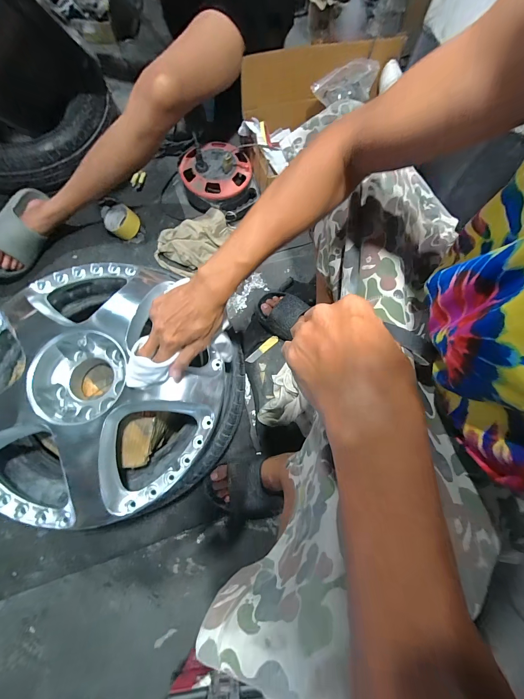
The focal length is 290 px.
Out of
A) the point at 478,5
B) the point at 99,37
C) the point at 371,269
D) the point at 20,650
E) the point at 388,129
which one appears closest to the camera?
the point at 388,129

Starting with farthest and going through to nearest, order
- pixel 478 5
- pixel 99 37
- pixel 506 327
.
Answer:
pixel 99 37 → pixel 478 5 → pixel 506 327

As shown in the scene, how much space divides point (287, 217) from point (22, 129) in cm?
87.7

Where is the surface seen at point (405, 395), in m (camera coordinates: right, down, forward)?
(0.083, 0.026, 0.164)

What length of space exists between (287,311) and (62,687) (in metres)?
0.88

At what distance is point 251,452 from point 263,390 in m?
0.15

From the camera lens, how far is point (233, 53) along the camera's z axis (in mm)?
701

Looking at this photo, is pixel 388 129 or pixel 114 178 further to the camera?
pixel 114 178

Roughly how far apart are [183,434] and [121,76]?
1.39m

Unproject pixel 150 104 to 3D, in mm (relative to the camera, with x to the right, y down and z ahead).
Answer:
(-235, -517, 602)

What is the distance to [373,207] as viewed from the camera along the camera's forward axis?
404 mm

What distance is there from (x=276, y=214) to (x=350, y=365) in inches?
9.40

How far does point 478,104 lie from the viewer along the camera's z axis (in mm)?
208

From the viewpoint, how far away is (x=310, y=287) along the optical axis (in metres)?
0.78

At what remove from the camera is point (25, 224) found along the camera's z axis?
2.402 feet

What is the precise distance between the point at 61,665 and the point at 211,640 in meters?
0.62

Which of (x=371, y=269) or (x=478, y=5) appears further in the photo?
(x=478, y=5)

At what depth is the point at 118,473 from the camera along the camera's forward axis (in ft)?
1.44

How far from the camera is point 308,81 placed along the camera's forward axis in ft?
2.62

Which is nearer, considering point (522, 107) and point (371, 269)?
point (522, 107)

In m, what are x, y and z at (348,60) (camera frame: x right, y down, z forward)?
(0.235, -0.781, 0.771)

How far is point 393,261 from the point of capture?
384 mm

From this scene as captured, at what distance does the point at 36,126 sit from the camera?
773 millimetres
